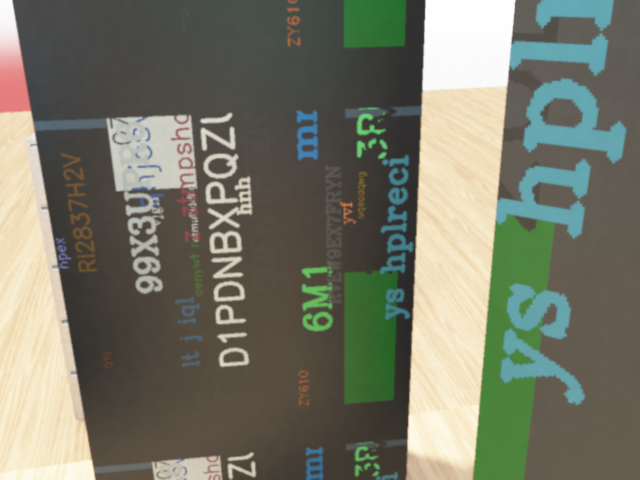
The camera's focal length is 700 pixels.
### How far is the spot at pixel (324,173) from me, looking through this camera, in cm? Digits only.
18.1

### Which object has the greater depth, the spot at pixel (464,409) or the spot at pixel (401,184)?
spot at pixel (464,409)

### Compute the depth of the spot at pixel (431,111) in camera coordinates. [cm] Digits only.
408.2

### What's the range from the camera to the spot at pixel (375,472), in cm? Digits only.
22.1

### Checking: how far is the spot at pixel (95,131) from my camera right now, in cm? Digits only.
17.0

